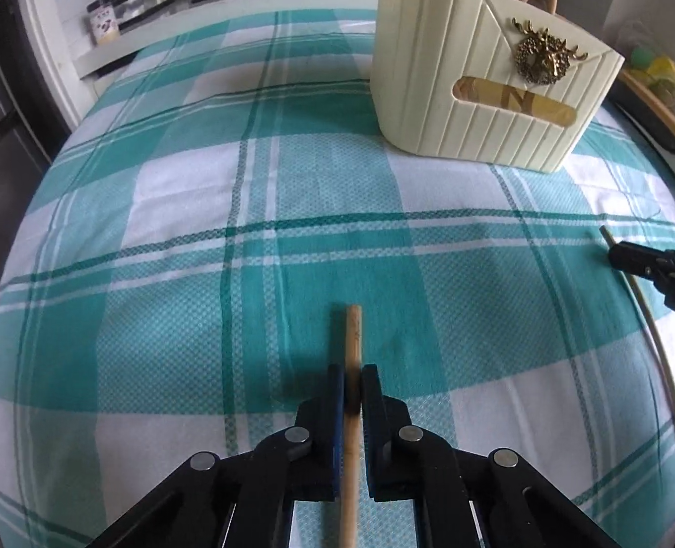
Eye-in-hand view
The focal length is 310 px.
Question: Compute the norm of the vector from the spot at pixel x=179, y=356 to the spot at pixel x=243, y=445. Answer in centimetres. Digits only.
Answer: 5.2

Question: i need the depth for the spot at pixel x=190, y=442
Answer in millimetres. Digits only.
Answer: 109

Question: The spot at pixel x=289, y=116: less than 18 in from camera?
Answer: Yes

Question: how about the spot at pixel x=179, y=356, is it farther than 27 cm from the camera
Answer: No

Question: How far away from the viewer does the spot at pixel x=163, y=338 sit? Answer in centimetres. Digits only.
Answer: 13.2

